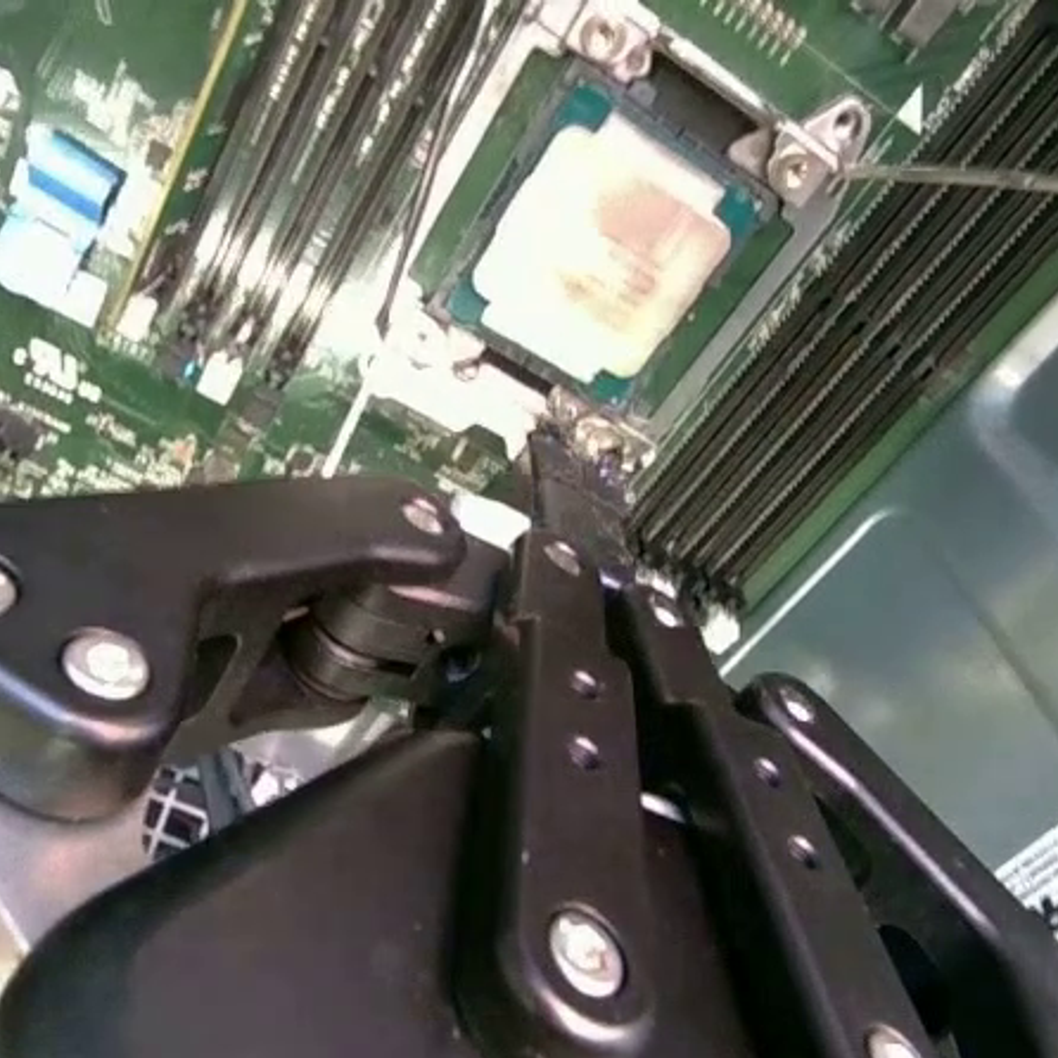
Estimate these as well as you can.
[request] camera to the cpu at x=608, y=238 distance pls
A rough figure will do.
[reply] I'd estimate 19 centimeters.
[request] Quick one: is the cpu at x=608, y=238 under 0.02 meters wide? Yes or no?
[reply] No
